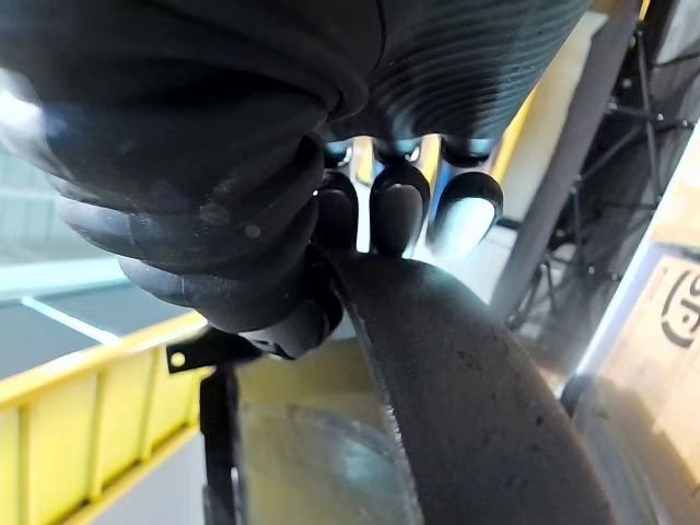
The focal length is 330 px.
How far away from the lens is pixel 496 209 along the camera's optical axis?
0.415 feet

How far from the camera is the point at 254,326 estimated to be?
9.4cm

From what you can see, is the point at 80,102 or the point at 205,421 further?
the point at 205,421

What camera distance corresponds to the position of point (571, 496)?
0.073 m

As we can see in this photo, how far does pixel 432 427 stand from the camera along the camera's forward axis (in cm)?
7.0

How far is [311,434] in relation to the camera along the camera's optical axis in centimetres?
11.9

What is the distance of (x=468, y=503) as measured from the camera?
68 millimetres

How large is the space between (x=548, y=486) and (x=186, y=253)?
9.2 centimetres

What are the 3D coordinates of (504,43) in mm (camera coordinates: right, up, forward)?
(38, 54, 75)

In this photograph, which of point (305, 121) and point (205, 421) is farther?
point (205, 421)

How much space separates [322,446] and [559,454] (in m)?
0.074

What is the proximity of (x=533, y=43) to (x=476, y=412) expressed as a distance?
8.7 cm

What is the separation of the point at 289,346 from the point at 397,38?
0.086 m

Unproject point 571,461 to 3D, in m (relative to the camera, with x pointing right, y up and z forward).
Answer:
(0.053, -0.042, 0.075)

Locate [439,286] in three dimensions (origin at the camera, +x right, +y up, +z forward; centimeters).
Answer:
(3.1, -0.3, 10.3)

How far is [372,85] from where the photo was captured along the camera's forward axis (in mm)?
82

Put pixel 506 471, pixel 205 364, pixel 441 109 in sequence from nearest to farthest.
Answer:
pixel 506 471, pixel 441 109, pixel 205 364

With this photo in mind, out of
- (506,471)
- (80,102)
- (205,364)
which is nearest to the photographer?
(80,102)

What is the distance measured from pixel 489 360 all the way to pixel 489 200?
64 millimetres

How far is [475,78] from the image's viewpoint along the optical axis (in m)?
0.085

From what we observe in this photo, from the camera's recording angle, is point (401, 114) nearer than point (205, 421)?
Yes

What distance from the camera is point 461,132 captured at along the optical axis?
0.361 feet

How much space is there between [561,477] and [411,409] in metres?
0.037
